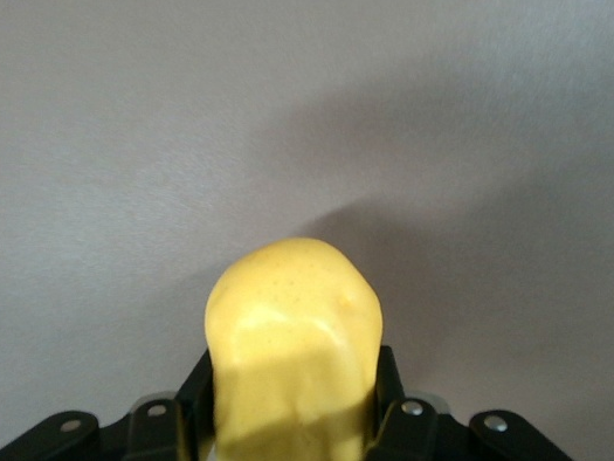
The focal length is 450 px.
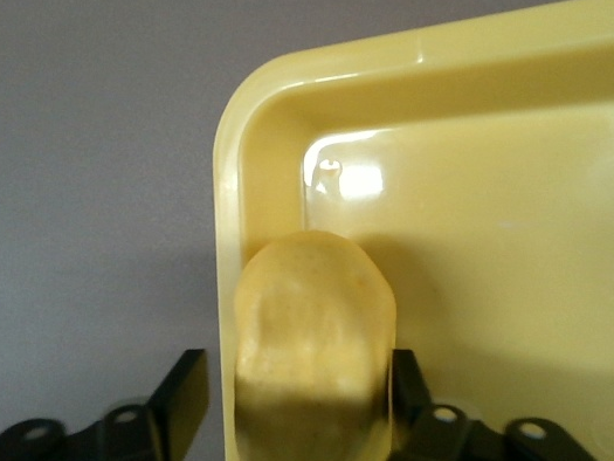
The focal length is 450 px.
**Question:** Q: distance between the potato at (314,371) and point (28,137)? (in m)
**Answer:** 0.257

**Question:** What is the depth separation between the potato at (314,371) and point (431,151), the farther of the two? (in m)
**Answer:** 0.036

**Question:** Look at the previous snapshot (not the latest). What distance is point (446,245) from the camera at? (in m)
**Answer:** 0.192

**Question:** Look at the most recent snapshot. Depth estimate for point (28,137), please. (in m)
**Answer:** 0.291

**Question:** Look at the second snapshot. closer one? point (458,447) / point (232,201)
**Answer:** point (458,447)

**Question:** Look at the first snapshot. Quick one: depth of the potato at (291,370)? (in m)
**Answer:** 0.127

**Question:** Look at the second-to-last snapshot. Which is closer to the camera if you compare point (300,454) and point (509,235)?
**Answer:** point (300,454)

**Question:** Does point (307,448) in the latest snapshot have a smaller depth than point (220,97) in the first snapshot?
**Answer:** Yes.

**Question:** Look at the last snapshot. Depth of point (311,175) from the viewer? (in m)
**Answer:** 0.197

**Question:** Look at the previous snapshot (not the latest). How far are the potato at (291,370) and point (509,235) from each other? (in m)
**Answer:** 0.116

